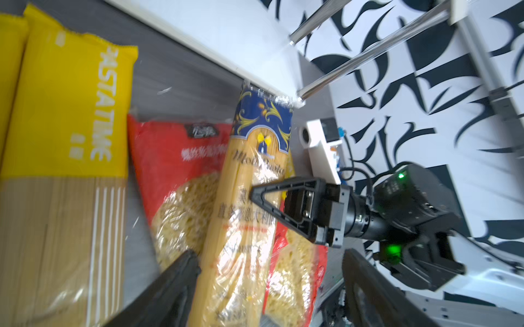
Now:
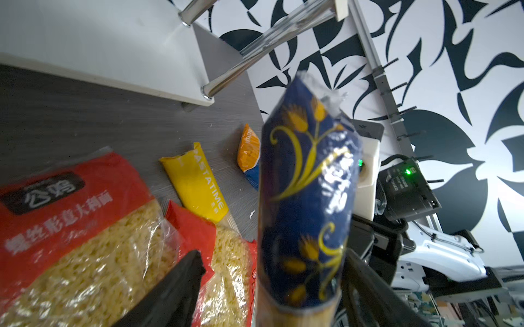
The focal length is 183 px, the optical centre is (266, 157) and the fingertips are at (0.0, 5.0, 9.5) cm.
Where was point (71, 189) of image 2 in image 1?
[213, 133]
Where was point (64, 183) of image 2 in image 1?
[210, 129]
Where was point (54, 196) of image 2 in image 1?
[205, 134]
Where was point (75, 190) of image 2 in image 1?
[214, 135]
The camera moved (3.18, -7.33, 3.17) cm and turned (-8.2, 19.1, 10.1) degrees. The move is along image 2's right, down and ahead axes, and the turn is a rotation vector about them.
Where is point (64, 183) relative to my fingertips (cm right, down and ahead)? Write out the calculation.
In image 1: (210, 129)
Lens distortion: small
With the camera's turn undone = (210, 129) rotated by (8.2, -19.1, -10.1) degrees = (121, 112)
Parallax in y = 112 - 183 = -71 px
Pixels from centre = 112 - 157 = -45 px
Depth = (focal length * move down - pixels from centre * move ahead) / parallax = (183 * (-7.33) - (-45) * 3.17) / (-71) = (-1341.39 - (-142.65)) / (-71) = -1198.74 / (-71) = 16.9 cm
Right of the camera = (x - centre x) * depth / focal length = (64 - 266) * 16.9 / 183 = -18.7 cm
Down from the camera = (y - centre y) * depth / focal length = (183 - 157) * 16.9 / 183 = 2.4 cm
From the fingertips = (right, down, depth) - fingertips = (-18.7, 2.4, 16.9) - (0.0, 5.0, 9.5) = (-18.7, -2.6, 7.4) cm
Would closing now pinch that exact spot? no
